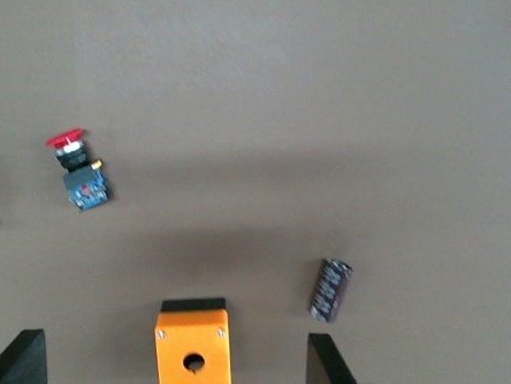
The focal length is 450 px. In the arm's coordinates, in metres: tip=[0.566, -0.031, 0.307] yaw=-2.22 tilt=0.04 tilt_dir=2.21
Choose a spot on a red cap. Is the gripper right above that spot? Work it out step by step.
Red cap: pixel (70, 136)
Going straight down, the gripper lands at: (200, 191)
Offset right in the picture ~ -0.126 m
Offset up in the picture ~ 0.061 m
Picture right, in the arm's axes = (cos(yaw), sin(yaw)) = (cos(-2.22), sin(-2.22)) = (-0.605, -0.797)
Picture up, in the arm's axes = (-sin(yaw), cos(yaw)) = (0.797, -0.605)
Move = offset right * picture right + offset up * picture up = -0.126 * (-0.605, -0.797) + 0.061 * (0.797, -0.605) = (0.125, 0.064) m
Target = tip + move = (0.566, -0.031) + (0.125, 0.064) = (0.691, 0.033) m
Distance to move = sqrt(0.125**2 + 0.064**2) = 0.140 m
Lined up (within 0.02 m)? 0.140 >= 0.02, so no
